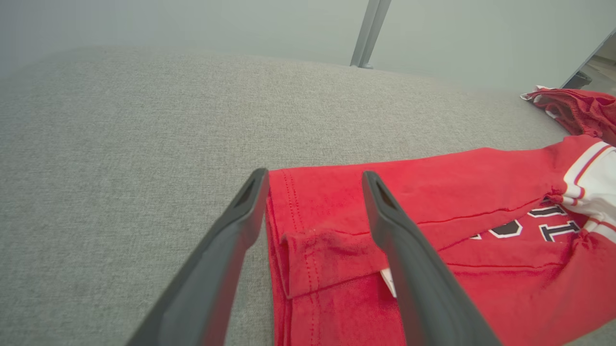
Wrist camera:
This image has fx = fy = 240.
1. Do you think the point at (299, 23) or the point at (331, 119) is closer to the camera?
The point at (331, 119).
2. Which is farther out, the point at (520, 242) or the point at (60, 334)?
The point at (520, 242).
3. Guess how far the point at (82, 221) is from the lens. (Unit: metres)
0.143 m.
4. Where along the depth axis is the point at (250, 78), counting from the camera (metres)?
0.287 m.
